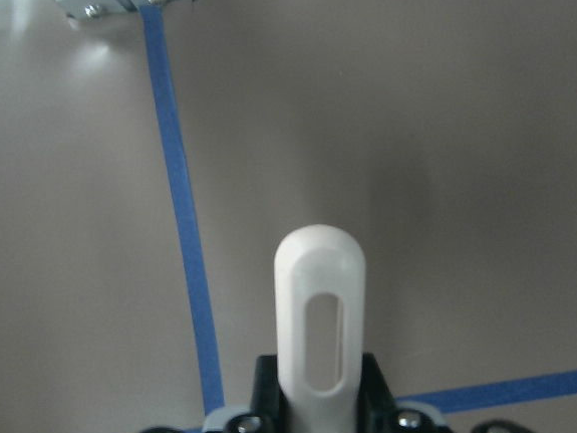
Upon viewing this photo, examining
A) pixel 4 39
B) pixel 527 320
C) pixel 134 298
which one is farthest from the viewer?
pixel 4 39

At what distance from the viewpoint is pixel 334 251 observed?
137 millimetres

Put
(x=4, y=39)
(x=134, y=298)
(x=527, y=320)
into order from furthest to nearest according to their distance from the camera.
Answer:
(x=4, y=39) → (x=134, y=298) → (x=527, y=320)

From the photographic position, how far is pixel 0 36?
24.7 centimetres

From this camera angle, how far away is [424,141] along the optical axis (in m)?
0.216

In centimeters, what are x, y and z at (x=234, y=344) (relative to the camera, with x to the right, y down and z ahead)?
(-2.5, 5.9, 21.6)

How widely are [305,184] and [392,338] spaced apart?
3.15 inches

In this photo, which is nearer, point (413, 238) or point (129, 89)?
point (413, 238)

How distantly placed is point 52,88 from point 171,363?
6.02 inches

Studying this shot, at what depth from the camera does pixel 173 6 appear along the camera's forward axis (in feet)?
0.776

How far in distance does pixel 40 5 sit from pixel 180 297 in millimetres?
173

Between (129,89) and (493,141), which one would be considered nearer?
(493,141)

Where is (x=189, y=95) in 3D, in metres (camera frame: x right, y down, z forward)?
(-0.049, -0.060, 0.231)

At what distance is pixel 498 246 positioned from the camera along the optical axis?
0.207 m

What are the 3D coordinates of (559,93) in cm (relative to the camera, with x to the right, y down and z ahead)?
(12.2, -5.5, 21.1)

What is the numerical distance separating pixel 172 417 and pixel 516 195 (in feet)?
0.612

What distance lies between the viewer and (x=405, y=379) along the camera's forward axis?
0.675ft

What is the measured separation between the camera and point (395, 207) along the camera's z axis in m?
0.214

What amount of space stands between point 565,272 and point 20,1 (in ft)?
0.992

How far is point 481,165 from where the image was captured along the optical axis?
212 mm

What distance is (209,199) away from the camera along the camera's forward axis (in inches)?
8.84

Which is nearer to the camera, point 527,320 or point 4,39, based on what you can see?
point 527,320

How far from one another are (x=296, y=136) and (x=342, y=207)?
0.041 m
